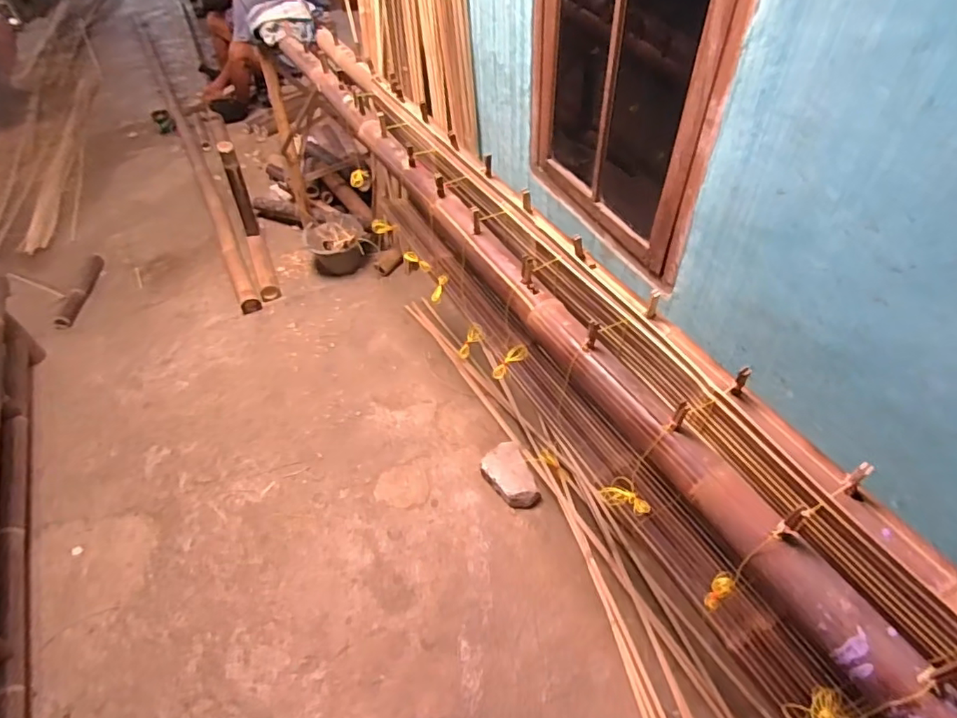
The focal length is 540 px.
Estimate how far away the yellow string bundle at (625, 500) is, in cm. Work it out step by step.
Edge pixels: (600, 489), (652, 510)
Actual size ~ 9.3 cm
Size in pixels = sqrt((652 - 600)**2 + (510 - 489)**2) = 56 px
Distance = focal length * actual size / size in pixels = 540 * 9.3 / 56 = 89.7 cm
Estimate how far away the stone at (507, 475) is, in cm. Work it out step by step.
Edge pixels: (494, 447), (529, 508)
Actual size ~ 21.3 cm
Size in pixels = sqrt((529 - 494)**2 + (508 - 447)**2) = 70 px
Distance = focal length * actual size / size in pixels = 540 * 21.3 / 70 = 164.3 cm
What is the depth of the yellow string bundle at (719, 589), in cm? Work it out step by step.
Edge pixels: (704, 606), (734, 577)
Actual size ~ 5.8 cm
Size in pixels = sqrt((734 - 704)**2 + (606 - 577)**2) = 42 px
Distance = focal length * actual size / size in pixels = 540 * 5.8 / 42 = 74.6 cm
